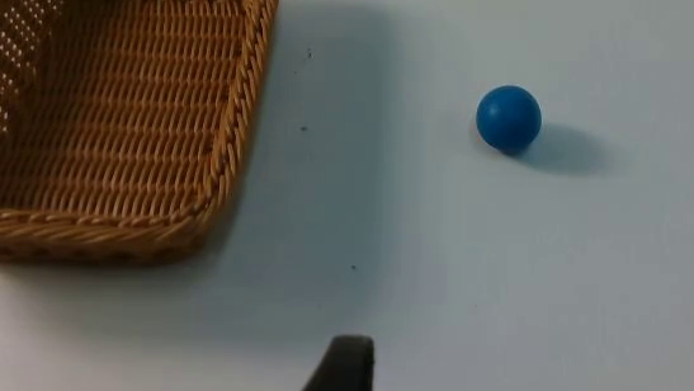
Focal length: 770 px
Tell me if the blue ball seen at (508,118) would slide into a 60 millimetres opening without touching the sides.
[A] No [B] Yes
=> B
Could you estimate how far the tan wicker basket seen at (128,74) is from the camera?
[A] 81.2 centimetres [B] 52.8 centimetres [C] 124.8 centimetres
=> B
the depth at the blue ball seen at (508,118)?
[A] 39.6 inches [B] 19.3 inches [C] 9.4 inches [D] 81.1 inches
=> B
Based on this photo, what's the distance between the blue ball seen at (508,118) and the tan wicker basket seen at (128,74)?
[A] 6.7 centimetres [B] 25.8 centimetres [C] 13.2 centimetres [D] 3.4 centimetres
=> B
